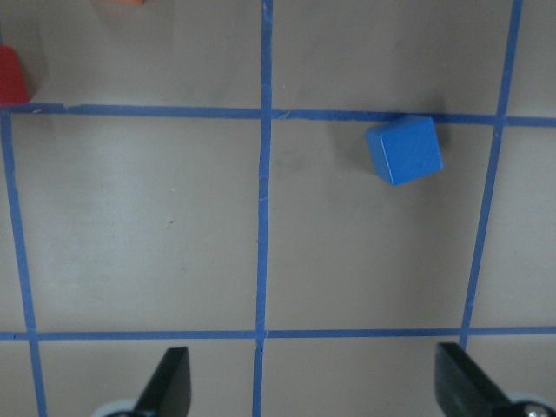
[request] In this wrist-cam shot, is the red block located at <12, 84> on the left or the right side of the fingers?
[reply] Left, no doubt.
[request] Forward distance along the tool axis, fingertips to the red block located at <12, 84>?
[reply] 20.7cm in the pointing direction.
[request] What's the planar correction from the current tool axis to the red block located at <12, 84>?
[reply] Go 24.6cm left and 14.4cm up.
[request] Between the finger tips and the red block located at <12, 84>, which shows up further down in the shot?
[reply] The finger tips are further down in the shot.
